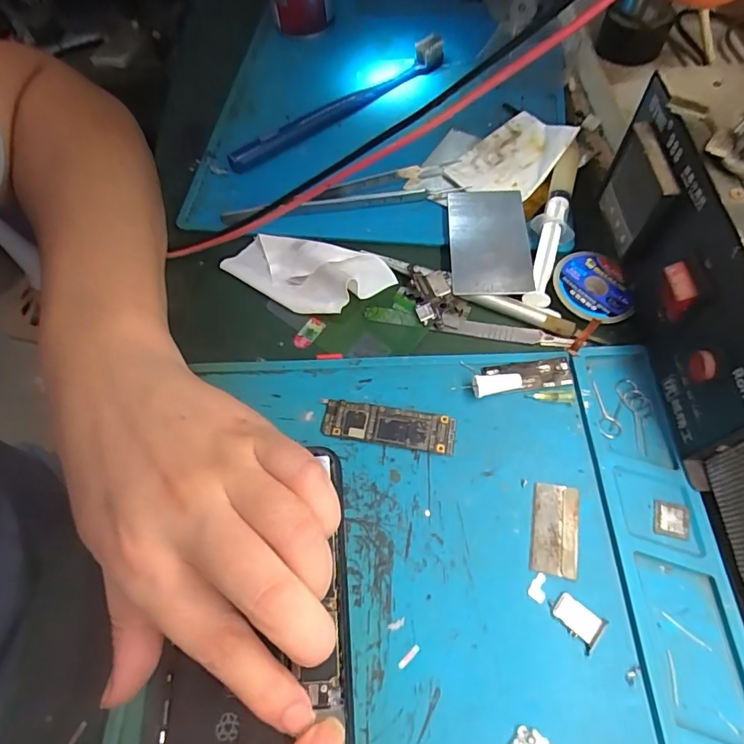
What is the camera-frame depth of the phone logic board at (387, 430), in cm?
23.1
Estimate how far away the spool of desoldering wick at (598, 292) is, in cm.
25.4
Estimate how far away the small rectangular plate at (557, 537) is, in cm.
20.6
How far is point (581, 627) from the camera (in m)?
0.19
